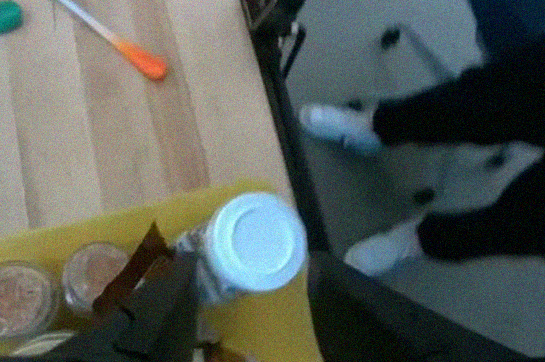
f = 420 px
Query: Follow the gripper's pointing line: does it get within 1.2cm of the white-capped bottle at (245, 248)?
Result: no
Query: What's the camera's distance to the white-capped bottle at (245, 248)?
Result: about 18.3cm
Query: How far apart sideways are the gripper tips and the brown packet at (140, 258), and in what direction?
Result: left by 5.1cm
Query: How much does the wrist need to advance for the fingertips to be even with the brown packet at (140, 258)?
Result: about 9.7cm
